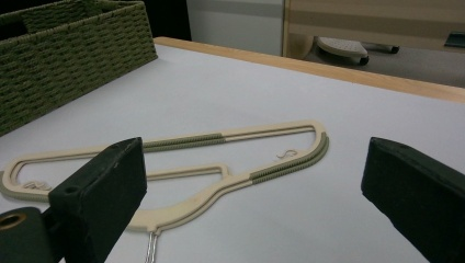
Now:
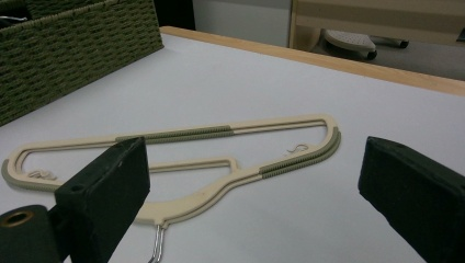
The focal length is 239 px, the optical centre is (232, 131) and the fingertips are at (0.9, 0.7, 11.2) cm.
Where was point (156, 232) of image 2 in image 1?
[149, 239]
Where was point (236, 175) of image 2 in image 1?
[227, 181]
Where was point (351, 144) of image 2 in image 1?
[340, 148]
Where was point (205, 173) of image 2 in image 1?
[197, 180]
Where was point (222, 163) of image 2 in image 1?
[213, 170]
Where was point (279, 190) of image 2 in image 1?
[269, 194]
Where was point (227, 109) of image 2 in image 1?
[219, 117]
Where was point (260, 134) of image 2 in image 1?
[251, 141]
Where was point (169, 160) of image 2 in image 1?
[162, 168]
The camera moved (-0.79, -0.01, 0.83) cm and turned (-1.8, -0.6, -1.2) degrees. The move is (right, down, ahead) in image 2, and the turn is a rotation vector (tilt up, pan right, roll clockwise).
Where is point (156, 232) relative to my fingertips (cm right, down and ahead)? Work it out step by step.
In image 1: (149, 239)
Lens distortion: small
Corrected for the turn = (149, 239) rotated by (1.8, 0.6, 1.2) degrees = (151, 228)
Shift in x = 151 − 156 = -5 px, too small to triangulate
Depth by eye ≈ 21.4 cm
Right of the camera ≈ -6.8 cm
Down from the camera ≈ 9.2 cm
From the fingertips = (right, down, depth) − fingertips = (-6.8, 9.2, 21.4) − (0.9, 0.7, 11.2) = (-7.7, 8.5, 10.2) cm
Between the fingers? no
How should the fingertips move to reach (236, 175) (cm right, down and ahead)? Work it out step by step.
In image 1: (227, 181)
Lens distortion: small
Corrected for the turn = (227, 181) rotated by (1.8, 0.6, 1.2) degrees = (229, 173)
Shift in x = 229 − 236 = -7 px, too small to triangulate
Depth by eye ≈ 25.4 cm
Right of the camera = (x − centre x) × depth / focal length = (236 − 232) × 25.4 / 239 = 0.4 cm
Down from the camera = (y − centre y) × depth / focal length = (175 − 131) × 25.4 / 239 = 4.7 cm
From the fingertips = (right, down, depth) − fingertips = (0.4, 4.7, 25.4) − (0.9, 0.7, 11.2) = (-0.5, 4.0, 14.2) cm
Between the fingers? no
